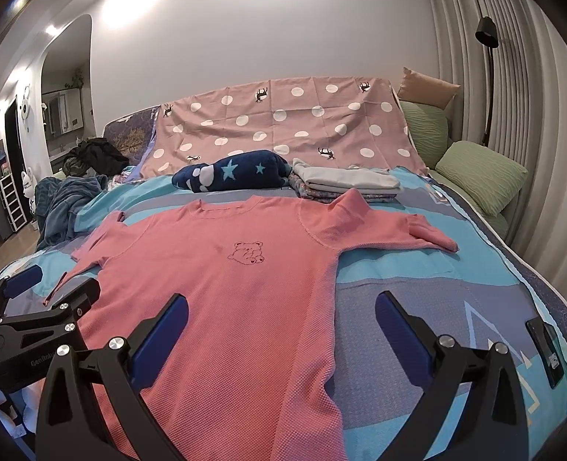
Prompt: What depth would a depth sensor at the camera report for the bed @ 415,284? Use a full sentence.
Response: From the lens, the bed @ 415,284 is about 0.249 metres away.

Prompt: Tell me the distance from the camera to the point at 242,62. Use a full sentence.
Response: The distance from the camera to the point at 242,62 comes out to 1.118 metres.

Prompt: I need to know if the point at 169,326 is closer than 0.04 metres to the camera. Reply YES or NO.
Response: NO

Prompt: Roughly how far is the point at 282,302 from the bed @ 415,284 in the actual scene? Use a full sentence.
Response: The point at 282,302 and the bed @ 415,284 are 0.169 metres apart.

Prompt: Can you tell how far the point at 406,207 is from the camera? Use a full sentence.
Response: The range from the camera to the point at 406,207 is 0.471 metres.

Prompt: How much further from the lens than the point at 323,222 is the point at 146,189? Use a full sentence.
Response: From the camera, the point at 146,189 is more distant than the point at 323,222 by 0.386 metres.

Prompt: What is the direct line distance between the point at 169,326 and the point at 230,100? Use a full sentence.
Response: The distance separating the point at 169,326 and the point at 230,100 is roughly 1.341 metres.

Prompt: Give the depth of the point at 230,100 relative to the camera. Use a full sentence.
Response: In this image, the depth of the point at 230,100 is roughly 1.135 metres.

